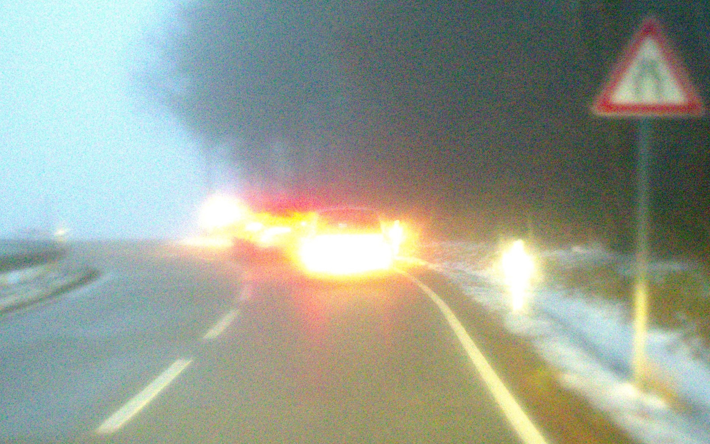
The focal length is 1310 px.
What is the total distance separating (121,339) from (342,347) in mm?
2783

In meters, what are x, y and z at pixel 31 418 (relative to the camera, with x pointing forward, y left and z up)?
(9.26, 2.28, -1.38)

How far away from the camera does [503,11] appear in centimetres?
4368

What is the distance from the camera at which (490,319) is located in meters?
16.4

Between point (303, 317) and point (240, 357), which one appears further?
point (303, 317)

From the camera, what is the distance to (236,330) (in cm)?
1566

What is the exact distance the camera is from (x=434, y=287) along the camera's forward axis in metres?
22.4

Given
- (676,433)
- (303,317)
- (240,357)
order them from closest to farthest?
(676,433) < (240,357) < (303,317)

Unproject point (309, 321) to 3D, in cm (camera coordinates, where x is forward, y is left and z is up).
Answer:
(1650, 57, -124)

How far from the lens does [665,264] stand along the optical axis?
23854 millimetres

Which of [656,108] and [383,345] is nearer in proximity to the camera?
[656,108]

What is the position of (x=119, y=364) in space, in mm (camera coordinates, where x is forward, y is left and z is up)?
(12618, 2269, -1363)

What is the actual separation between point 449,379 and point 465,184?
33769mm

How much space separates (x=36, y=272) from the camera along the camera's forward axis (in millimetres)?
25764

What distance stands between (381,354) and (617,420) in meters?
4.38

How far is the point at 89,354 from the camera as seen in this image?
1307 cm

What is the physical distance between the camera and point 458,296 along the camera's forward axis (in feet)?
64.3

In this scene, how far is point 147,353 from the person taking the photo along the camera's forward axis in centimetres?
1334

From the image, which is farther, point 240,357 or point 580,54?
point 240,357

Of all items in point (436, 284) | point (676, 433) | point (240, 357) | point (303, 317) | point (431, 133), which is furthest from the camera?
point (431, 133)

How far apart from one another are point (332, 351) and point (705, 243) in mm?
13180

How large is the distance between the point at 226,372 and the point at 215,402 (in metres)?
1.62

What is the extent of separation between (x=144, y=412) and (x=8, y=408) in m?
1.08
